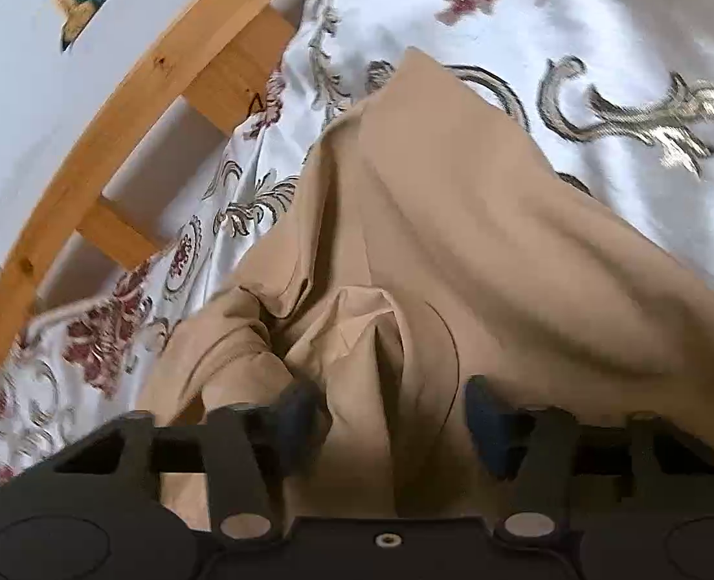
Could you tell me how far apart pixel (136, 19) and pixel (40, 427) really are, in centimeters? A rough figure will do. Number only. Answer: 46
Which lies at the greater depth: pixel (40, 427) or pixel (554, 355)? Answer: pixel (40, 427)
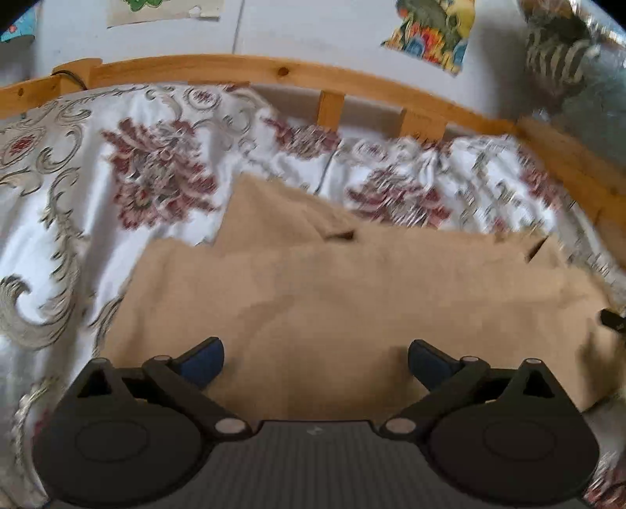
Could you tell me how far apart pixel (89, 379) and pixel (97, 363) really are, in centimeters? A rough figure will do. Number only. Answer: 1
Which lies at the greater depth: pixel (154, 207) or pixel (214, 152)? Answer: pixel (214, 152)
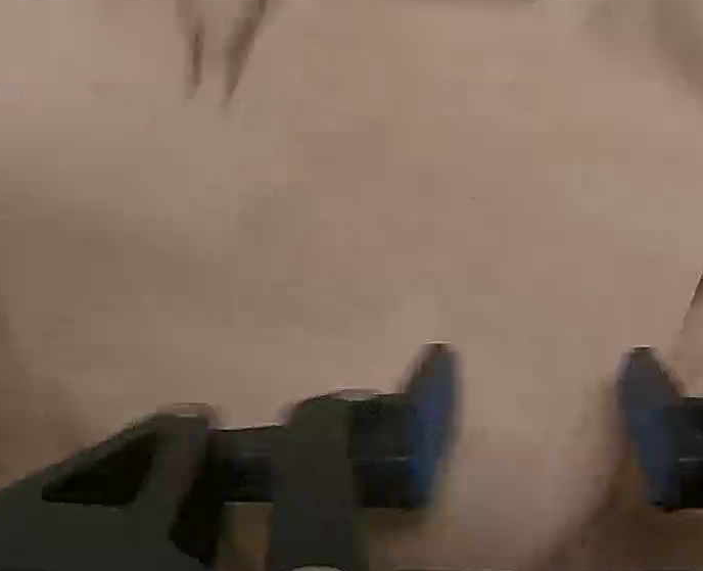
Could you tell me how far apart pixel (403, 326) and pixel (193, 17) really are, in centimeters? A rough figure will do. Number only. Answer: 25
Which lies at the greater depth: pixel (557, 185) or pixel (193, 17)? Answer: pixel (193, 17)
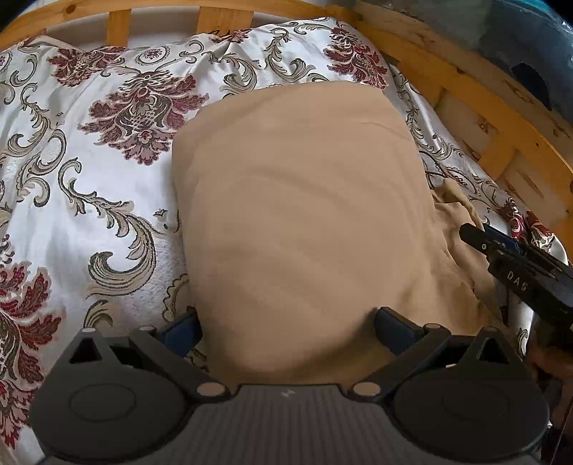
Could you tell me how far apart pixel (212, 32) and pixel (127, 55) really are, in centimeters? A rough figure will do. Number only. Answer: 19
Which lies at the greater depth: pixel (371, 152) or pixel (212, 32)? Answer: pixel (212, 32)
